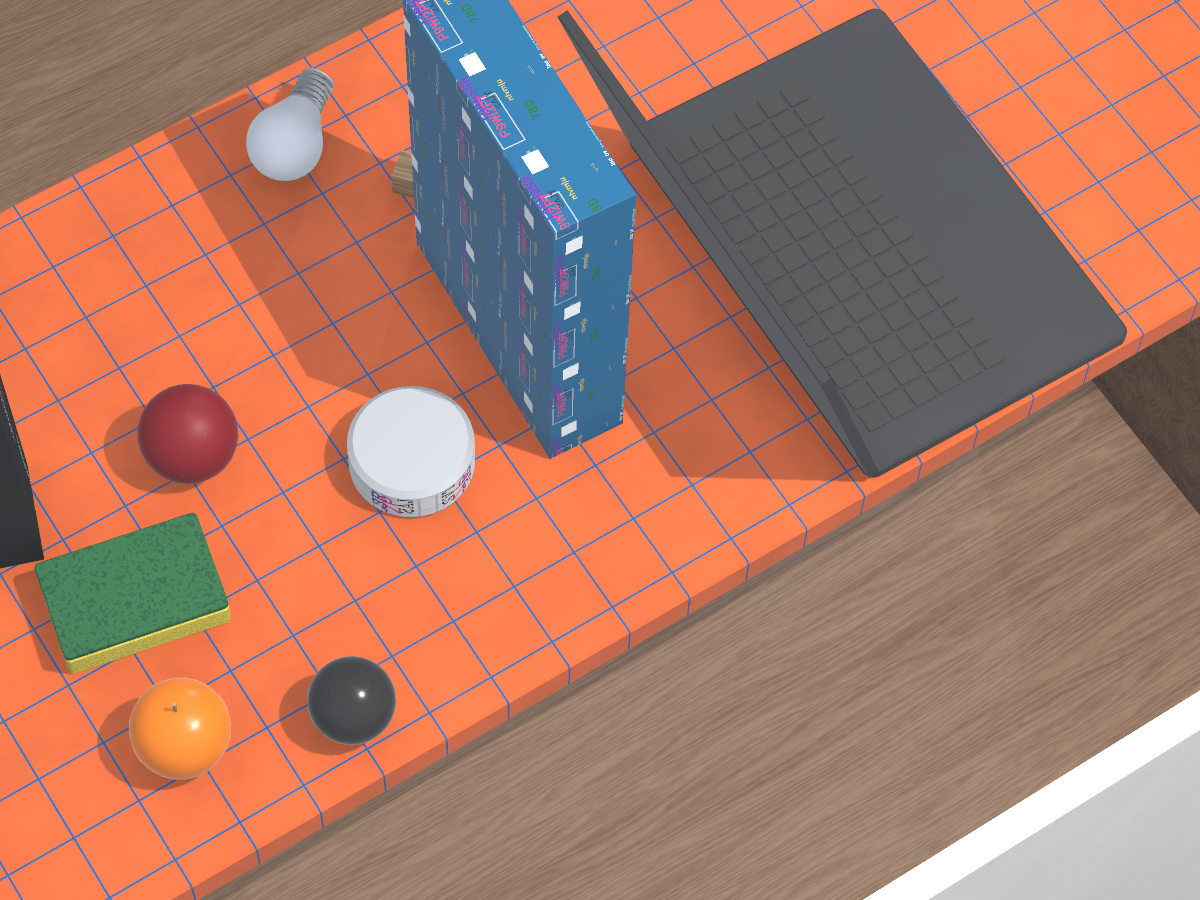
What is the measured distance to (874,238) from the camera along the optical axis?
226.0 centimetres

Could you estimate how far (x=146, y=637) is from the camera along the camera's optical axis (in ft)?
6.897

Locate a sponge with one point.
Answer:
(133,592)

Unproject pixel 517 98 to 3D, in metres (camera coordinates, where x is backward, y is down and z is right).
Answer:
(-1.968, -0.213, -0.050)

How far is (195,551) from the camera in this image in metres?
2.122

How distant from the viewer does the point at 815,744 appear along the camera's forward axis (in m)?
2.877

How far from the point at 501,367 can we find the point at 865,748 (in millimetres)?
808

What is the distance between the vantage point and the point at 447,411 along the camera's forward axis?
7.105ft

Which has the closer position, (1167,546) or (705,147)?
(705,147)

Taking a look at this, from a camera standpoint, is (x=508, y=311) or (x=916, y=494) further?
(x=916, y=494)

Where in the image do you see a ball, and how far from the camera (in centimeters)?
[351, 700], 204.8 centimeters

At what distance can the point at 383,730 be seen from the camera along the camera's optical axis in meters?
2.072

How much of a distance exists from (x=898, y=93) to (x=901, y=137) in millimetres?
37

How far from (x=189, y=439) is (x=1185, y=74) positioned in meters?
0.773

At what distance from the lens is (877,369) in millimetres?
2213

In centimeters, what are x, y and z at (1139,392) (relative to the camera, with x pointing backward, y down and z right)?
(-297.2, -5.3, 49.5)

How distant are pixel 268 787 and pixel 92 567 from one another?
0.613 feet

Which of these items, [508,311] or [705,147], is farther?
[705,147]

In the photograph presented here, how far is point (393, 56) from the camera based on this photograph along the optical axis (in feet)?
7.664
